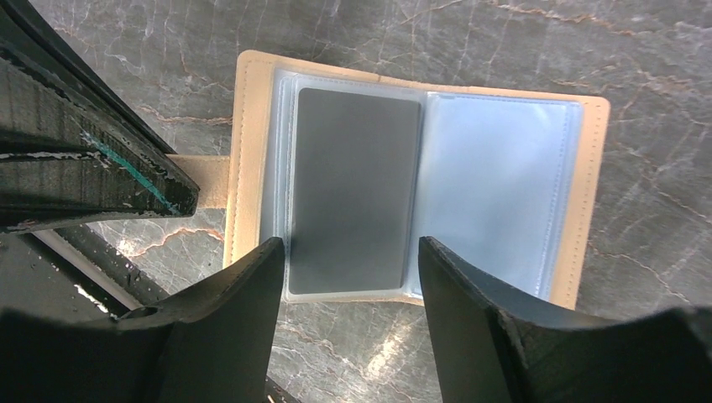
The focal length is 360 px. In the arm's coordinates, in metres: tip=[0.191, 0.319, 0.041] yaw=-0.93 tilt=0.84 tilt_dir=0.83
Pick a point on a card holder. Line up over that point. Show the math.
Card holder: pixel (589, 211)
Where the gripper would land: (355, 240)
Error right in the image ≈ 0.100 m
Error up in the image ≈ 0.012 m
Image right, in the arm's axes = (cos(yaw), sin(yaw)) = (cos(-0.93), sin(-0.93)) = (0.598, -0.802)
Image up, in the arm's axes = (-sin(yaw), cos(yaw)) = (0.802, 0.598)
Move = error right × image right + error up × image up = 0.100 × (0.598, -0.802) + 0.012 × (0.802, 0.598) = (0.069, -0.073) m
Target = tip + move = (0.191, 0.319) + (0.069, -0.073) = (0.260, 0.246) m
Length of the move = √(0.069² + (-0.073)²) = 0.100 m
Lined up before the move (within 0.02 m)? 0.100 ≥ 0.02, so no
